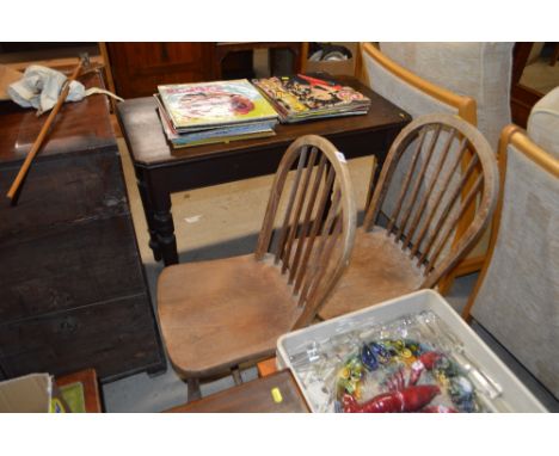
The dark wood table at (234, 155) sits 2.07 meters from the camera.
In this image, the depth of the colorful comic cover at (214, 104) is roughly 2.12 meters.
